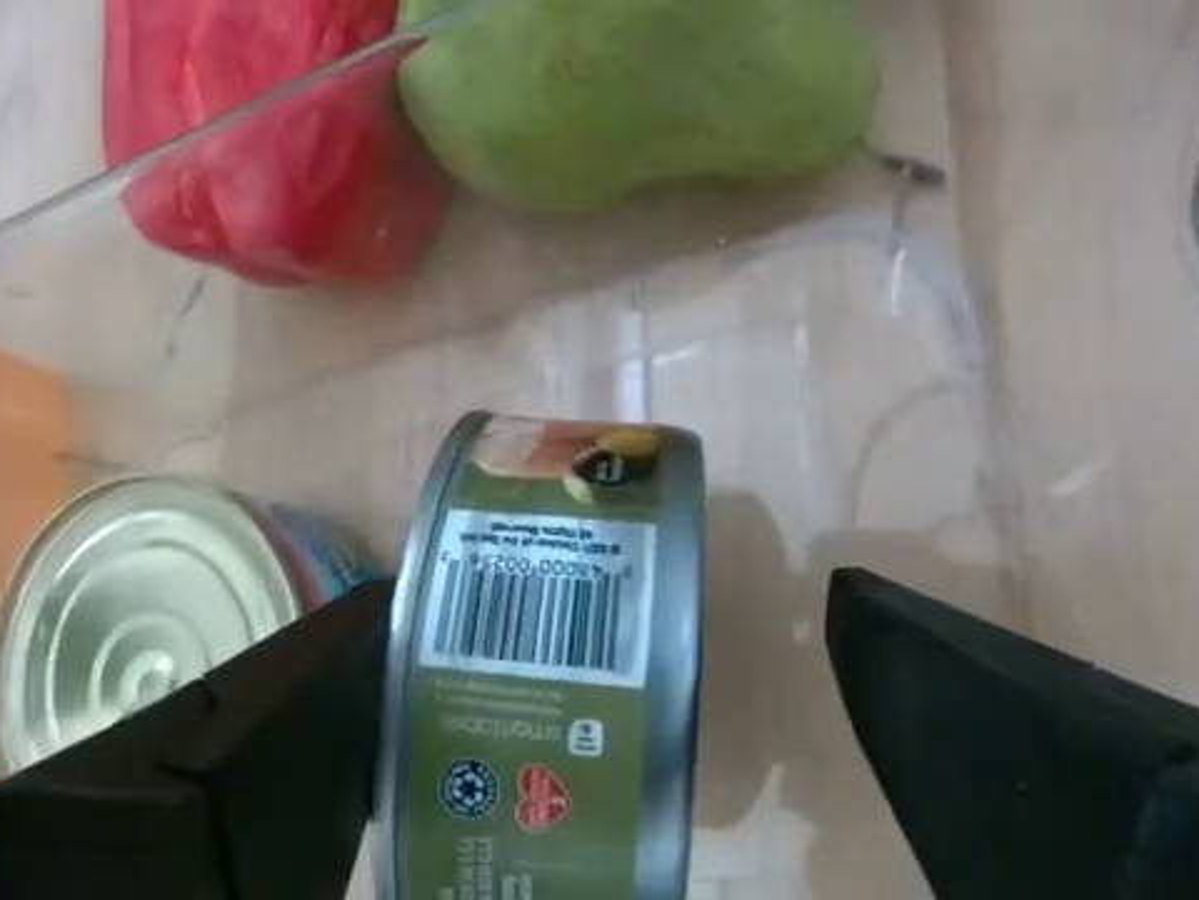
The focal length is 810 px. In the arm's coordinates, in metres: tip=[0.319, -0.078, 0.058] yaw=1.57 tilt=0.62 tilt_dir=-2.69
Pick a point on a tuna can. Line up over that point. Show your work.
Tuna can: pixel (545, 648)
Where the gripper would land: (612, 599)
Error right in the picture ~ -0.004 m
Error up in the picture ~ -0.006 m
Picture right, in the arm's axes = (cos(yaw), sin(yaw)) = (cos(1.57), sin(1.57)) = (0.001, 1.000)
Picture up, in the arm's axes = (-sin(yaw), cos(yaw)) = (-1.000, 0.001)
Move = error right * picture right + error up * picture up = -0.004 * (0.001, 1.000) + (-0.006) * (-1.000, 0.001) = (0.006, -0.004) m
New position = tip + move = (0.319, -0.078) + (0.006, -0.004) = (0.325, -0.082) m
Length of the move = sqrt(0.006**2 + (-0.004)**2) = 0.007 m
Lined up before the move (within 0.02 m)? 0.007 < 0.02, so yes
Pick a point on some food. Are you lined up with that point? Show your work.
Food: pixel (585, 101)
Where the gripper would land: (612, 599)
Error right in the picture ~ -0.006 m
Error up in the picture ~ 0.084 m
Picture right, in the arm's axes = (cos(yaw), sin(yaw)) = (cos(1.57), sin(1.57)) = (0.001, 1.000)
Picture up, in the arm's axes = (-sin(yaw), cos(yaw)) = (-1.000, 0.001)
Move = error right * picture right + error up * picture up = -0.006 * (0.001, 1.000) + 0.084 * (-1.000, 0.001) = (-0.084, -0.006) m
New position = tip + move = (0.319, -0.078) + (-0.084, -0.006) = (0.235, -0.084) m
Length of the move = sqrt((-0.084)**2 + (-0.006)**2) = 0.084 m
Lined up (within 0.02 m)? 0.084 >= 0.02, so no
